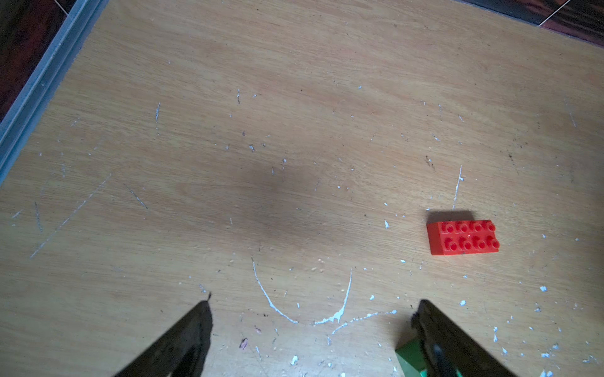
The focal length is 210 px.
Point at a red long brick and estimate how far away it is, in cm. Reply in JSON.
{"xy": [462, 237], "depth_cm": 22.1}
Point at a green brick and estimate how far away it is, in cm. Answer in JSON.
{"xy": [408, 355], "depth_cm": 19.1}
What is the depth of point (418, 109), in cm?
27.5
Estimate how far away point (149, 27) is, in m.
0.25
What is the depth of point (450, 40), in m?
0.32
